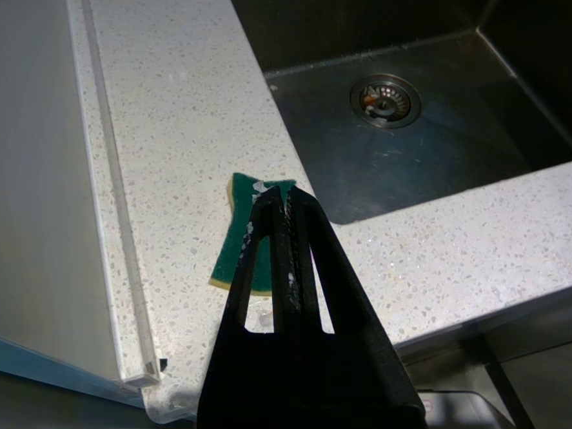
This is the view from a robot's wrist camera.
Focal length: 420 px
(1) How far does the camera sit from the spot at (384, 110)? Measure in mm.
Solution: roughly 688 millimeters
(2) Is the separation between the spot at (480, 123) and the camera under 400 millimeters?
Solution: no
(3) Straight-line distance, the spot at (480, 123) to the spot at (522, 240)? Measure in mm.
Solution: roughly 373 millimeters
(4) Distance of the spot at (122, 188) from the lens? Measure in mm.
Solution: roughly 332 millimeters
(5) Is the spot at (361, 41) nearer the camera than the spot at (522, 240), or is it the reverse?
Solution: the spot at (522, 240)
